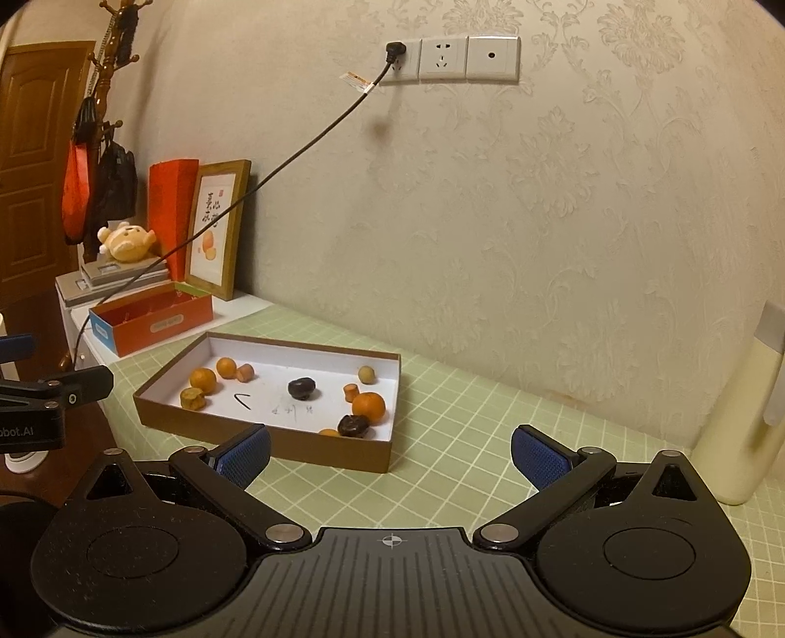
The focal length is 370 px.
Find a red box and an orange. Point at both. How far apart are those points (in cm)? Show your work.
Red box: at (135, 322), depth: about 55.1 cm
Orange: at (366, 404), depth: about 44.7 cm
Difference across the image: about 44.5 cm
Depth difference = 55.1 - 44.7 = 10.4 cm
Straight-line distance = sqrt(difference across the image^2 + depth difference^2) = sqrt(44.5^2 + 10.4^2) = 45.7 cm
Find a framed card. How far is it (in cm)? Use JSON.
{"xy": [211, 257], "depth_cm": 86.2}
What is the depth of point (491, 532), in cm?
5.7
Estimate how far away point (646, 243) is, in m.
0.418
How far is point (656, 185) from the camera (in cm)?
38.4
